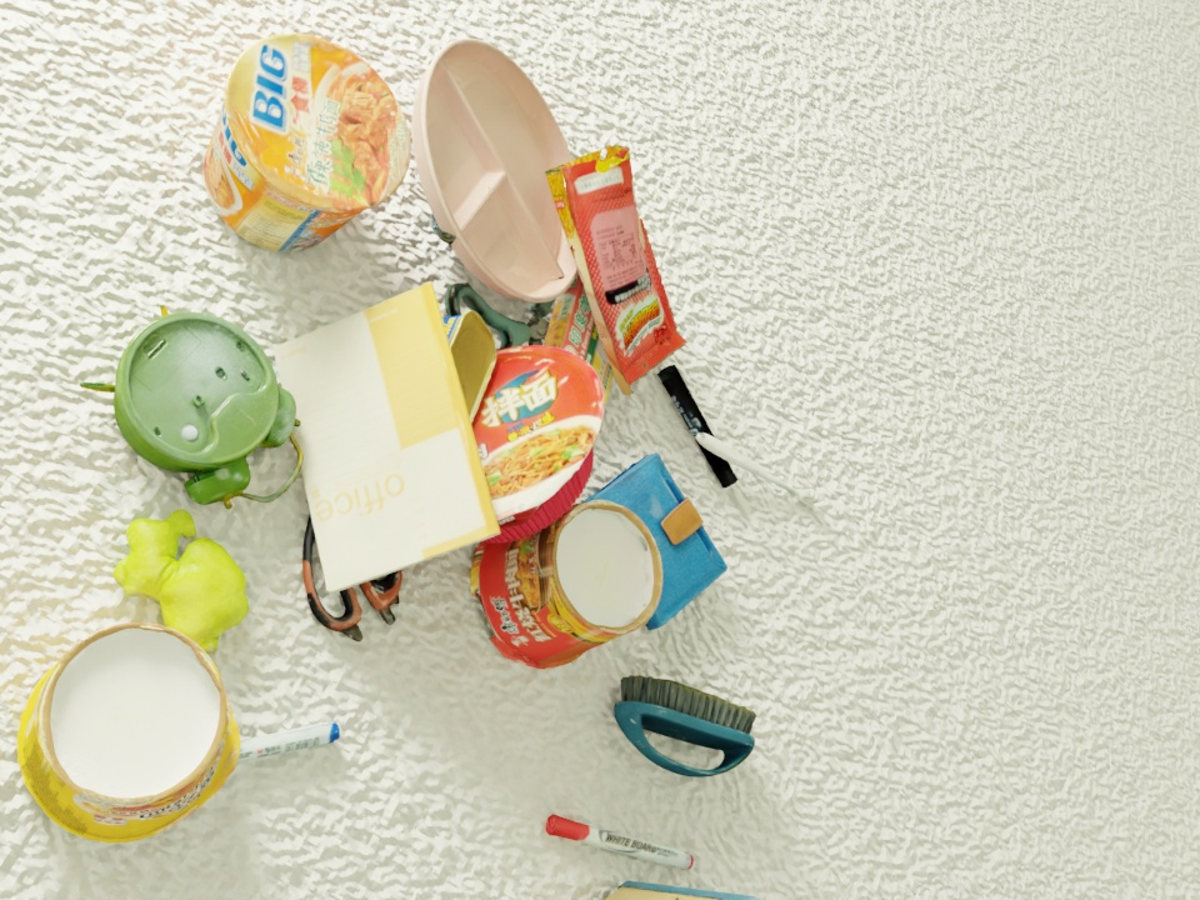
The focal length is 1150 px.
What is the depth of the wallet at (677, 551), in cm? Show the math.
Edges: (618, 475), (689, 603)
Real size across the line of sight ~ 13.3 cm
Size in pixels = sqrt((689 - 618)**2 + (603 - 475)**2) = 146 px
Depth = focal length * real size / size in pixels = 1150 * 13.3 / 146 = 104.8 cm
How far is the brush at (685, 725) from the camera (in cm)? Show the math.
Edges: (615, 705), (749, 753)
Real size across the line of sight ~ 12.4 cm
Size in pixels = sqrt((749 - 615)**2 + (753 - 705)**2) = 142 px
Depth = focal length * real size / size in pixels = 1150 * 12.4 / 142 = 100.4 cm
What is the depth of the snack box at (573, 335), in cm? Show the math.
Edges: (571, 287), (606, 391)
Real size across the line of sight ~ 10.3 cm
Size in pixels = sqrt((606 - 571)**2 + (391 - 287)**2) = 110 px
Depth = focal length * real size / size in pixels = 1150 * 10.3 / 110 = 107.7 cm
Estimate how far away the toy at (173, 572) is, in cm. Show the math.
Edges: (128, 526), (239, 623)
Real size across the line of sight ~ 10.5 cm
Size in pixels = sqrt((239 - 128)**2 + (623 - 526)**2) = 147 px
Depth = focal length * real size / size in pixels = 1150 * 10.5 / 147 = 82.1 cm
